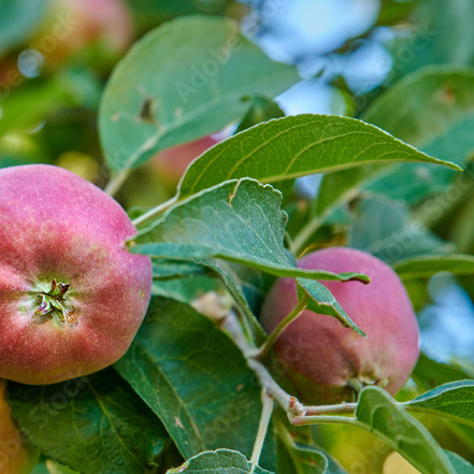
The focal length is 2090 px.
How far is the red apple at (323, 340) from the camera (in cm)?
55.2
